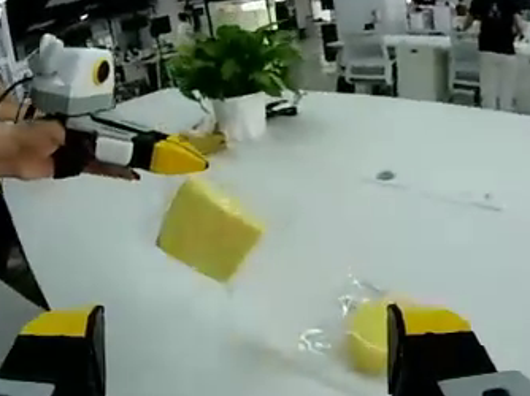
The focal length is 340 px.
The estimated distance from the potted plant at (x=237, y=65) to the yellow silicone block at (x=208, y=232) is 61 cm.
The width of the yellow silicone block at (x=208, y=232) is 8 cm.
In terms of distance to the camera, between the yellow silicone block at (x=208, y=232) and the potted plant the larger belongs to the potted plant.
